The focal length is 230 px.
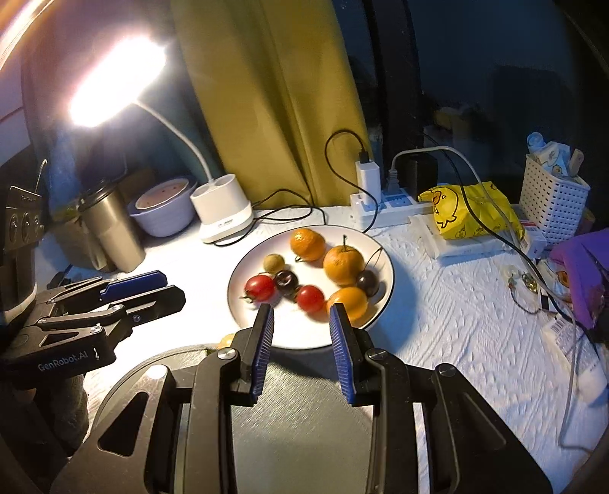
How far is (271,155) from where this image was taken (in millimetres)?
359

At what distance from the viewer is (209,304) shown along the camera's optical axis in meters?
0.27

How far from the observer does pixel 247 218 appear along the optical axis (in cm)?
37.7

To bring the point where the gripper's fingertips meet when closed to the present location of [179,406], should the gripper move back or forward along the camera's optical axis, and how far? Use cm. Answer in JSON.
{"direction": "back", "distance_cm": 7.0}

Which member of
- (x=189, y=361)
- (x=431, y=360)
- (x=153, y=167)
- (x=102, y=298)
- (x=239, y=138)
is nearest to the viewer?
(x=102, y=298)

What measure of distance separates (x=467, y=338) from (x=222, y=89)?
0.44m

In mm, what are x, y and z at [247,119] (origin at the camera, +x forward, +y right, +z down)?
(312, -82, -198)

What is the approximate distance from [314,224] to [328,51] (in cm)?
25.9

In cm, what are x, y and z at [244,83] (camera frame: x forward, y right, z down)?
(26.1, -7.9, -23.2)

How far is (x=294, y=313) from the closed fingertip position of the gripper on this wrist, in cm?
11.0

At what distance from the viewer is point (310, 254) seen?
0.897ft

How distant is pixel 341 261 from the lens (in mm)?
231

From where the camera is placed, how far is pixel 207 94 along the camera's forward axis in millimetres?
292

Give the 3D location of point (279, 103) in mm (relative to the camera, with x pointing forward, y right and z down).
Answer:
(295, -32, -212)

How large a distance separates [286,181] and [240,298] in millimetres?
234

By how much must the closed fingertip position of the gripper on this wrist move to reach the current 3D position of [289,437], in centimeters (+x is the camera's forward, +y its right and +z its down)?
(0.9, -1.0, 11.0)

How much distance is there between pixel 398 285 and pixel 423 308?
4.1 centimetres

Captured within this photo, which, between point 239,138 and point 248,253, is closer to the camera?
point 248,253

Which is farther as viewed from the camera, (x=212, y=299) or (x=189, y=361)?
(x=212, y=299)

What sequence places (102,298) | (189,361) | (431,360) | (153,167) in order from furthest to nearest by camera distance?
1. (153,167)
2. (189,361)
3. (431,360)
4. (102,298)

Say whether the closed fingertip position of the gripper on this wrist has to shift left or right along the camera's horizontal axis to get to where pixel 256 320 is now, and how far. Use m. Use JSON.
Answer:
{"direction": "left", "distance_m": 0.022}

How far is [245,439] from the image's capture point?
0.458 ft

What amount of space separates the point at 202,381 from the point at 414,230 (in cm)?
31.8

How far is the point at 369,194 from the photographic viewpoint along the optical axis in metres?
0.32

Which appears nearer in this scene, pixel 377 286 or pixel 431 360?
pixel 431 360

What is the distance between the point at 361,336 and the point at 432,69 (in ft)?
1.38

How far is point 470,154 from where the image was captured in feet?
1.15
